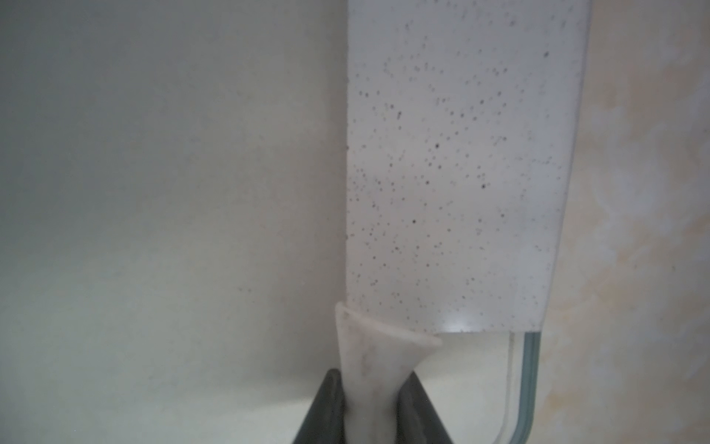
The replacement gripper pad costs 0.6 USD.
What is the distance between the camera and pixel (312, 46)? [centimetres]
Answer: around 7.7 centimeters
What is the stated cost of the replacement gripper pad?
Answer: 0.6 USD
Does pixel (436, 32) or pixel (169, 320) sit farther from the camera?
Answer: pixel (169, 320)
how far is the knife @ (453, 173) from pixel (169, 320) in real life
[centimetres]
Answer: around 10.6 centimeters
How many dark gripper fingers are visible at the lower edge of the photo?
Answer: Two dark gripper fingers are visible.
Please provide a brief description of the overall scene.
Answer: A flat, whitish rectangular piece covered in dark speckles extends from the top of the view over a pale surface with a teal edge. Below it, a gripper is at a whitish, handle-like part with a flared end. A mottled beige and peach surface is visible along the right side.
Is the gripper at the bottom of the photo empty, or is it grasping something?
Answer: Grasping something
